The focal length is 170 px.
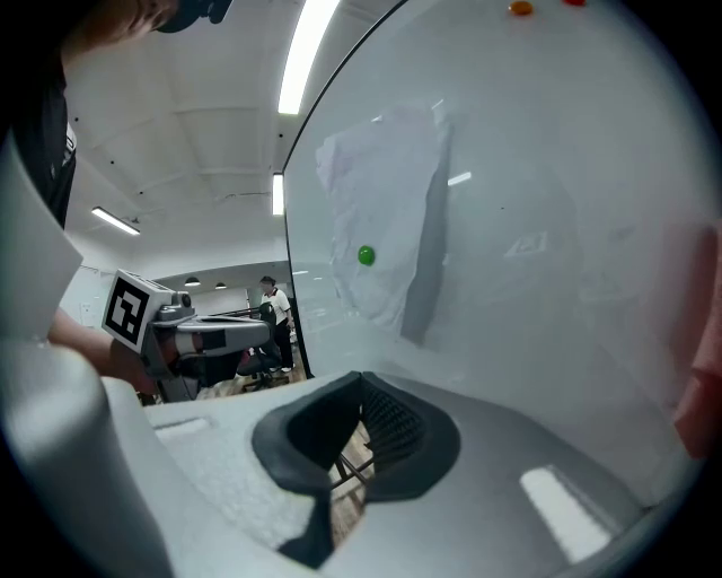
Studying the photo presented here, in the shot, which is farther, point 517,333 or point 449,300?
point 449,300

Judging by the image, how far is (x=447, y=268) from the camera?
0.17 meters

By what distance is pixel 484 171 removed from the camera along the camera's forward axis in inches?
4.81

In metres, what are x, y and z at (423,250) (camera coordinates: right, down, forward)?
(0.069, -0.042, 0.183)

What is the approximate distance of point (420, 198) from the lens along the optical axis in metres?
0.18

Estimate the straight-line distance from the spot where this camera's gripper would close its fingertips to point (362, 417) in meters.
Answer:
0.04

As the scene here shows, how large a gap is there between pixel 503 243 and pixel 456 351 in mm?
123

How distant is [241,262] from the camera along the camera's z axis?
11.845 feet

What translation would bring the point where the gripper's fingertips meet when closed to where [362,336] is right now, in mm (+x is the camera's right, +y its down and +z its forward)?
(8, 39, 202)

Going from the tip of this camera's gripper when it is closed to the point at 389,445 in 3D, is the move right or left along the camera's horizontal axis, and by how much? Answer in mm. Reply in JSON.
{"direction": "right", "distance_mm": 22}

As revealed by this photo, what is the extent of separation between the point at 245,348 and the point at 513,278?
0.29m

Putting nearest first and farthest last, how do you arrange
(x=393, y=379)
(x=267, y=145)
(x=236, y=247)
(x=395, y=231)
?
(x=395, y=231)
(x=393, y=379)
(x=267, y=145)
(x=236, y=247)

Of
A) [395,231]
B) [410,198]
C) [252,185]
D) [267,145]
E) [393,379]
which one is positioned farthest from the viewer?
[252,185]

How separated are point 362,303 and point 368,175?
7.97 inches

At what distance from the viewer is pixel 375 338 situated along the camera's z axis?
280 millimetres

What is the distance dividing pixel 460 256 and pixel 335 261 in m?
0.23

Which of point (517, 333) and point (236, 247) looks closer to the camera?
point (517, 333)

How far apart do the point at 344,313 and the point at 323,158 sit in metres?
0.29

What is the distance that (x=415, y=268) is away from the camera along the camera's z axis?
193mm

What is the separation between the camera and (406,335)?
225 millimetres

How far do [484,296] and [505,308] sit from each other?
2.3 cm

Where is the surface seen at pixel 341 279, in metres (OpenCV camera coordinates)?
(-0.041, -0.015, 0.325)

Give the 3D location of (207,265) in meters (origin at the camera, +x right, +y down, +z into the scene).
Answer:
(-3.724, -0.516, 3.233)

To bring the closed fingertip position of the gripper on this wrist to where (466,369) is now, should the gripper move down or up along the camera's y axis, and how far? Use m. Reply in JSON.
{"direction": "down", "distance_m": 0.039}

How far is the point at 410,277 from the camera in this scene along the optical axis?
20.0cm

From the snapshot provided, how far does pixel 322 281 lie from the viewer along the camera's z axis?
0.42m

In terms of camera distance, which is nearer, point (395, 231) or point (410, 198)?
point (410, 198)
